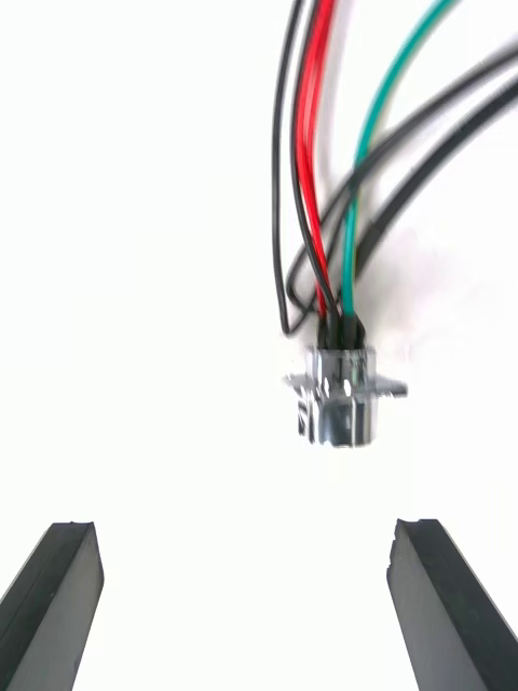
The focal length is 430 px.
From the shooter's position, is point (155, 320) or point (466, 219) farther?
point (155, 320)

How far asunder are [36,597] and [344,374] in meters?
0.092

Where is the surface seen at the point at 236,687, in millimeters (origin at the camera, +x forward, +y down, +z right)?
(314, 258, -14)

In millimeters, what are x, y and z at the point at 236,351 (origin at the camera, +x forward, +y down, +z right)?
(155, 3, -7)

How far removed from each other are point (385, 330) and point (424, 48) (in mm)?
77

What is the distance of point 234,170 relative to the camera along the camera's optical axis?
0.122 metres

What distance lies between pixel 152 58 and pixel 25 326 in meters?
0.111

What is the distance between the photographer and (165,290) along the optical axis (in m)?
0.148

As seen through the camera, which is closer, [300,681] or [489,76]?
[489,76]

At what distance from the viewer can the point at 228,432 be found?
0.177m

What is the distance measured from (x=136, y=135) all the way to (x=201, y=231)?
0.108 feet

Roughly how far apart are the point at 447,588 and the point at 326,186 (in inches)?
3.98

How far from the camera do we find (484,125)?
10.3 centimetres

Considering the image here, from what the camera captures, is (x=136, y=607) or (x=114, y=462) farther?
(x=136, y=607)

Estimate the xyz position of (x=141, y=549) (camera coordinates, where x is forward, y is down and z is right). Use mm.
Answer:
(238, 116, -64)

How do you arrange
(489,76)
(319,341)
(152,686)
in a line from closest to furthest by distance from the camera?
(489,76) < (319,341) < (152,686)

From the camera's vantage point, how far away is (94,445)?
199mm

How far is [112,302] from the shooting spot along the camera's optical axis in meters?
0.155

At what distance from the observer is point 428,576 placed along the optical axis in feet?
0.267

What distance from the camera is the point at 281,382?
15.9 cm

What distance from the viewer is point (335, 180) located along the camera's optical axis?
11.9 cm

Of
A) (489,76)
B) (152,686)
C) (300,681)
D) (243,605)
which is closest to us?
(489,76)

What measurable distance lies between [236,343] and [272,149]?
6.6 centimetres
